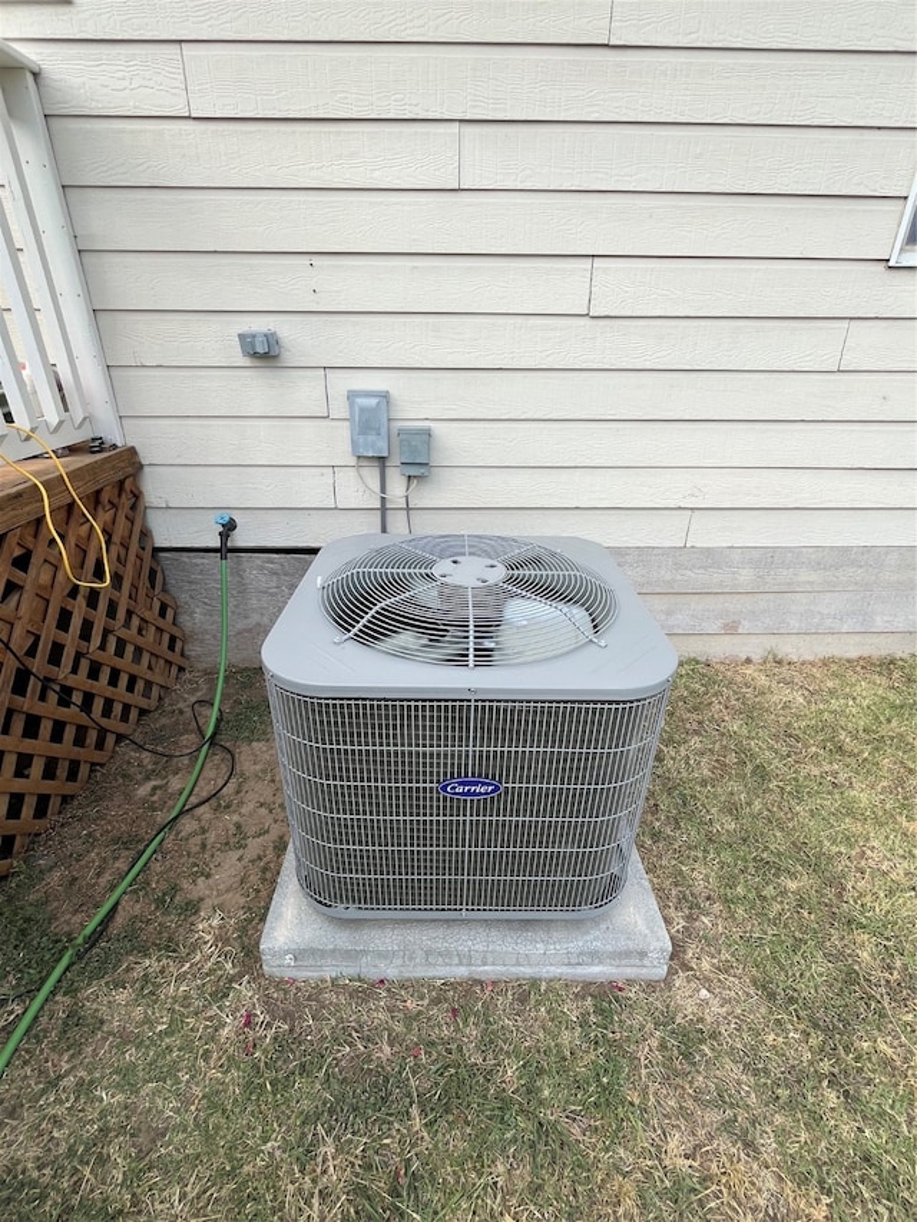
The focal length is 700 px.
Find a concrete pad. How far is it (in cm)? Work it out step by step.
Location: (467, 941)
Edge pixels: (261, 941), (671, 944)
Span in the image = √((671 - 261)² + (944 - 941)²) = 410 px
True span ≈ 91.2 cm
Depth = focal length · true span / span in the image = 700 · 91.2 / 410 = 155.7 cm
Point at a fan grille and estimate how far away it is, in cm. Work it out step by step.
Location: (469, 600)
Edge pixels: (320, 595), (615, 606)
Span in the image = √((615 - 320)² + (606 - 595)²) = 295 px
True span ≈ 60.8 cm
Depth = focal length · true span / span in the image = 700 · 60.8 / 295 = 144.3 cm
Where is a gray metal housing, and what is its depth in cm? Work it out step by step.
Location: (463, 761)
Edge pixels: (280, 761), (649, 764)
Span in the image = √((649 - 280)² + (764 - 761)²) = 369 px
True span ≈ 72.0 cm
Depth = focal length · true span / span in the image = 700 · 72.0 / 369 = 136.6 cm
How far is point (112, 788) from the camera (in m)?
2.053
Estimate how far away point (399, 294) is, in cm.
206.0
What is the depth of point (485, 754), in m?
1.334
